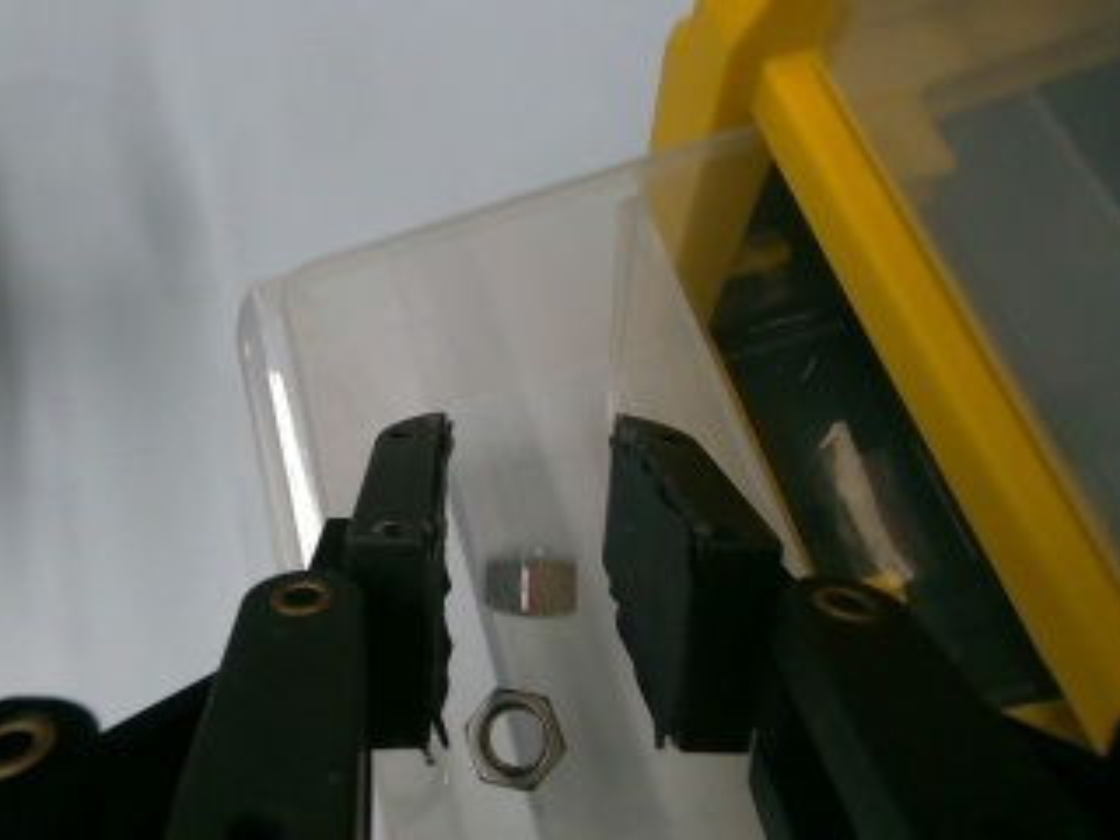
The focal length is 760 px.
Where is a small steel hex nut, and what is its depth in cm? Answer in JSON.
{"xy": [519, 778], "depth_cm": 16.6}
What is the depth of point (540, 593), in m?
0.20
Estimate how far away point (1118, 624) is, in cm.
9.1
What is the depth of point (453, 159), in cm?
28.2
